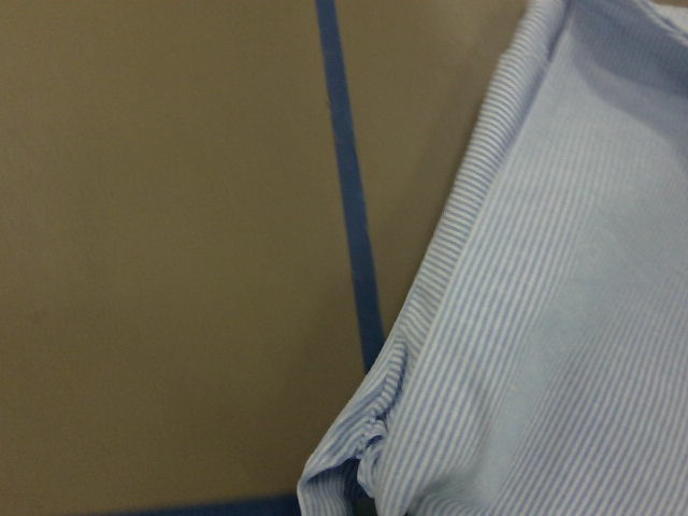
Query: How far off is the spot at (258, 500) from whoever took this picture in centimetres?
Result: 19.0 cm
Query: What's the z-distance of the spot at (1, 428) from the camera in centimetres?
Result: 20.1 cm
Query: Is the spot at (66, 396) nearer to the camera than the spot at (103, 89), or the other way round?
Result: the spot at (66, 396)
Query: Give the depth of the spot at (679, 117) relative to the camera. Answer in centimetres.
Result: 23.0 cm
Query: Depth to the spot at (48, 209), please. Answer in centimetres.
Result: 22.8 cm
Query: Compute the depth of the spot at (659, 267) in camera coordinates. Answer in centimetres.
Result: 21.1 cm
